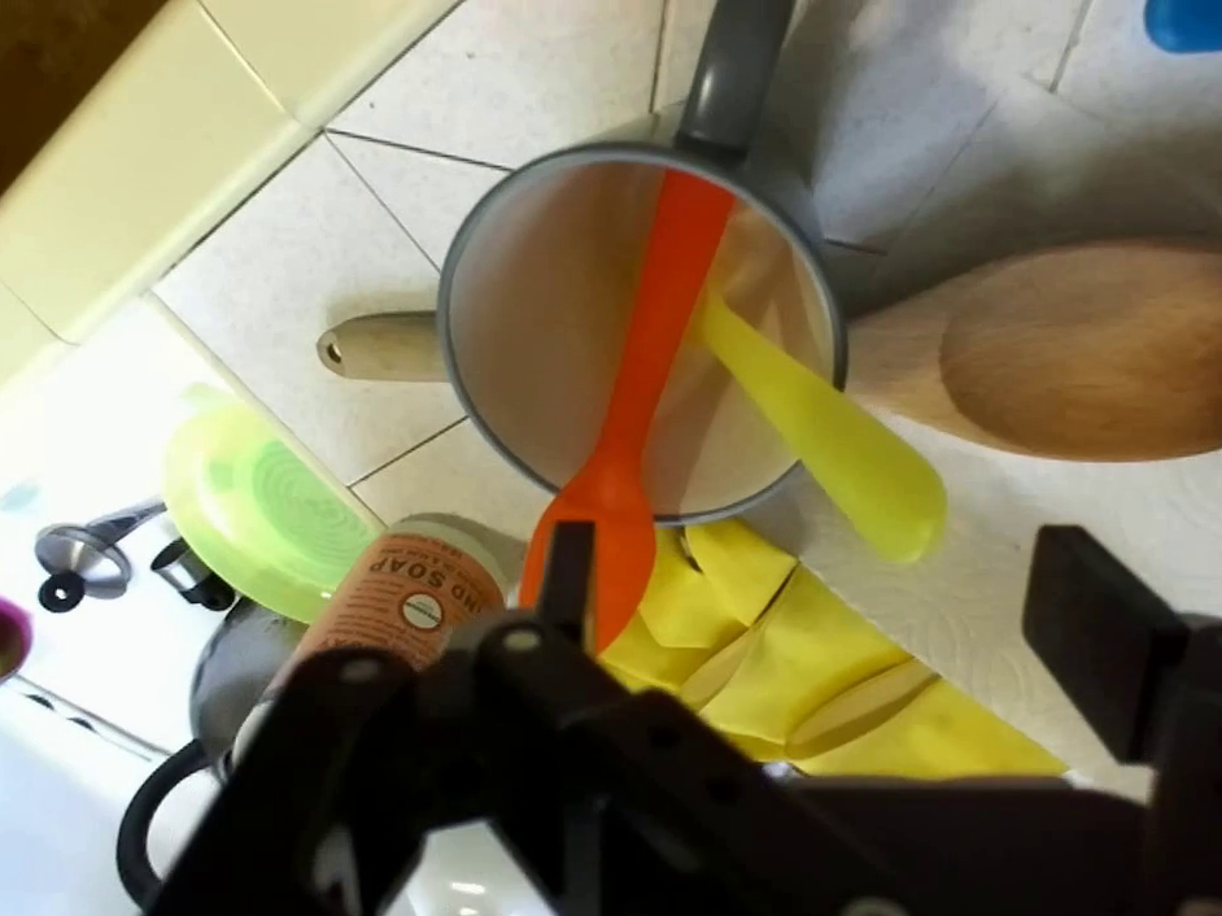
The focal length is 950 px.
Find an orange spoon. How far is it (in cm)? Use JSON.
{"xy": [601, 497], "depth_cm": 23.9}
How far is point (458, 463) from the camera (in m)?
0.381
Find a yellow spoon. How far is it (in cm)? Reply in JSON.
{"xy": [877, 478], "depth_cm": 17.3}
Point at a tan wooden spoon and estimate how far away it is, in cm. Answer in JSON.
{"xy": [1078, 354], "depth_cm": 27.1}
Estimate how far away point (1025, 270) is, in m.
0.267
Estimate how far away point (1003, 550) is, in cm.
32.4
